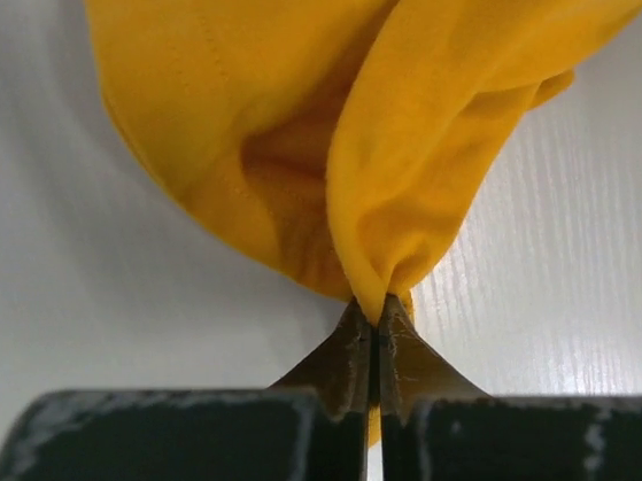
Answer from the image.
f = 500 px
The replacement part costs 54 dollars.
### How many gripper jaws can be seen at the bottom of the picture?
There are two gripper jaws.

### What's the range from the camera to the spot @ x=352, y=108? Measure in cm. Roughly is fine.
12 centimeters

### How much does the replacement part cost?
The replacement part costs 54 dollars.

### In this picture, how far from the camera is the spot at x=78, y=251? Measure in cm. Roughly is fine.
13 centimeters

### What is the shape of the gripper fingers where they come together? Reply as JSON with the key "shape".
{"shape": "tapered to a point"}

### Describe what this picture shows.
A robot's dark gripper is pinching a piece of yellow-orange fabric above a pale surface.

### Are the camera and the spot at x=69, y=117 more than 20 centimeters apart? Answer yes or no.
No

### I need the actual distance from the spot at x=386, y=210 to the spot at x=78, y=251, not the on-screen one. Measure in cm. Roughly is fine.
8 centimeters

